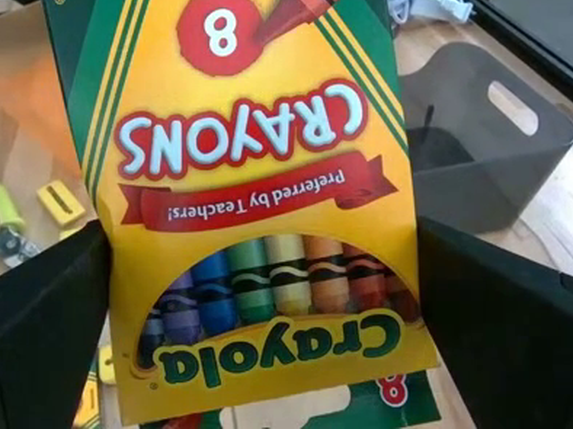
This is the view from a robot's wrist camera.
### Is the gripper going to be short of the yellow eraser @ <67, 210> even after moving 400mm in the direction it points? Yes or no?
No.

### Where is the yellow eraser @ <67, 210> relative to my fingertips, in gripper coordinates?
Left 136mm; down 110mm; forward 243mm.

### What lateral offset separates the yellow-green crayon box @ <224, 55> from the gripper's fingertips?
Left 11mm.

